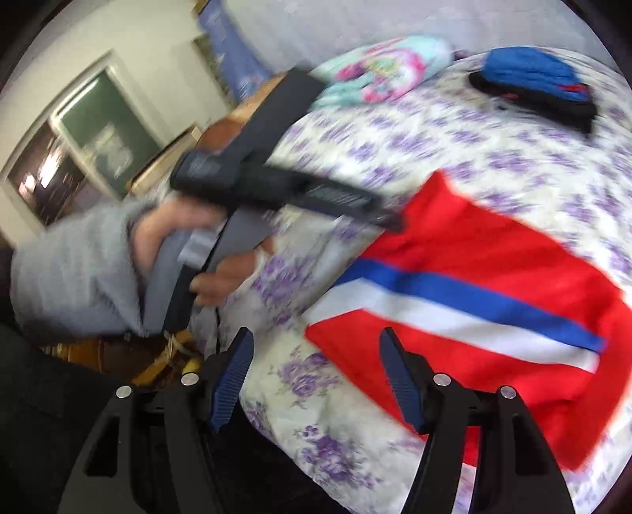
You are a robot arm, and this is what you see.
Q: For this image, determine the depth of the spot at pixel (381, 433). (in millimeters) Roughly is fine. Spell it out.
A: one hundred twenty-six millimetres
Q: I'd like the distance from the camera to the spot at pixel (471, 199). (in millimeters) Roughly is fine. Spell it out.
A: two hundred fifteen millimetres
Q: Which has the lower depth value, the spot at pixel (353, 82) or the spot at pixel (465, 278)?
A: the spot at pixel (465, 278)
Q: Along the viewing direction, how far away is the spot at pixel (445, 323) in millimeters? Roughly is fine. Spell it out.
A: one hundred thirty-three millimetres
Q: Give the depth of the spot at pixel (446, 315) relative to the camera. (in millimeters) Roughly is fine. Spell it out.
A: one hundred thirty-five millimetres
Q: How far from the camera would you say the spot at pixel (440, 320) is in millimeters? Roughly is fine. Spell it out.
A: one hundred thirty-six millimetres
Q: Can you estimate how far the spot at pixel (465, 278) is from the spot at pixel (471, 199) in millimeters? Roughly is fine. Spell it out.
A: one hundred thirty-two millimetres
